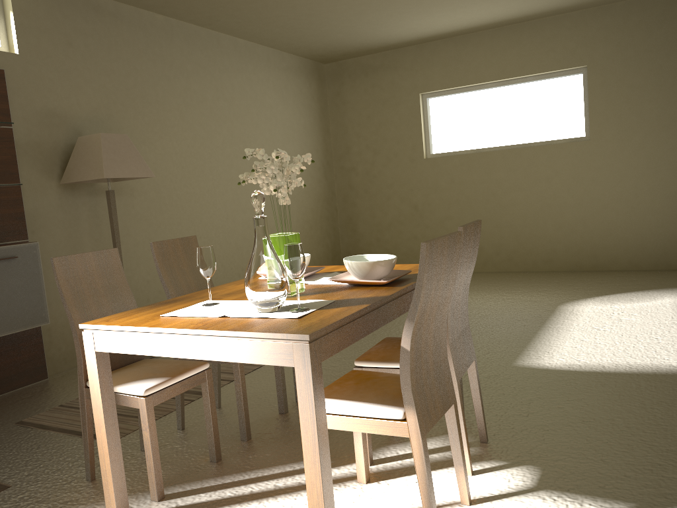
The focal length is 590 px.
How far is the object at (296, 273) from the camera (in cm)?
202.1
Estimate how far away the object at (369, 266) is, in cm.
253.5
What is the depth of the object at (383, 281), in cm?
254.0
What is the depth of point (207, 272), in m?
2.27
